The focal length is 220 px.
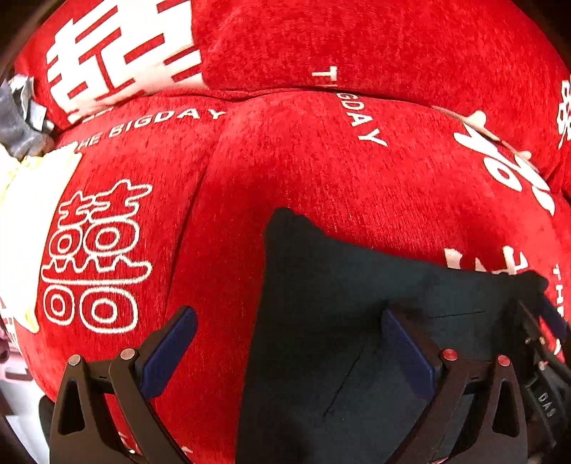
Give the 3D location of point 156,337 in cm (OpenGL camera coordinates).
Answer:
(-5.7, -4.1, -7.8)

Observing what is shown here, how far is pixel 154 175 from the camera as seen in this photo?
0.689ft

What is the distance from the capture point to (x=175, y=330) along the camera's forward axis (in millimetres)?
86

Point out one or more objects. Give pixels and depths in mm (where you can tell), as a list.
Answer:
- red sofa cover [321,161]: 199 mm
- black pants [343,321]: 107 mm
- pale cushion [25,214]

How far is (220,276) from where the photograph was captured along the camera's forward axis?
0.553 feet

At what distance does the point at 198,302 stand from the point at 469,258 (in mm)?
246

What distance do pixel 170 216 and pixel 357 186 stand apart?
0.180m

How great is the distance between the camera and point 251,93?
0.275 metres

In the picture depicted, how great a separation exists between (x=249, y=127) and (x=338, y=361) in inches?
10.04

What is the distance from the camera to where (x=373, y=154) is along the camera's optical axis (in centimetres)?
20.3

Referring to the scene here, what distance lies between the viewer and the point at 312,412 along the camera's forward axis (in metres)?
0.097

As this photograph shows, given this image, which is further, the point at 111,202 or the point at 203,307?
the point at 111,202

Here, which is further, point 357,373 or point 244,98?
point 244,98

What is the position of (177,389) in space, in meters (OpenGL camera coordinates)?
(-0.091, -0.122, -0.137)

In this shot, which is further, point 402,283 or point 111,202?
point 111,202

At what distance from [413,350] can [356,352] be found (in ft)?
0.127

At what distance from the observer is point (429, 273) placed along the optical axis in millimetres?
110

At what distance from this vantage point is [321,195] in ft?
0.597
